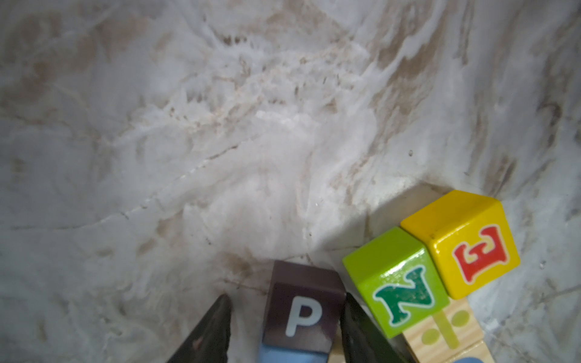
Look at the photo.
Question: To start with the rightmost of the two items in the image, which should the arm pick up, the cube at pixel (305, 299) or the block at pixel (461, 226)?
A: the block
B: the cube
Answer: A

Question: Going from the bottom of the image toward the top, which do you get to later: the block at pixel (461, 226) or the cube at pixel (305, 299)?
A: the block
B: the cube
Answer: A

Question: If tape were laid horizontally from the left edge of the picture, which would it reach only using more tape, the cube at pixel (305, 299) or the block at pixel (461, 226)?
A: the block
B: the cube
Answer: A

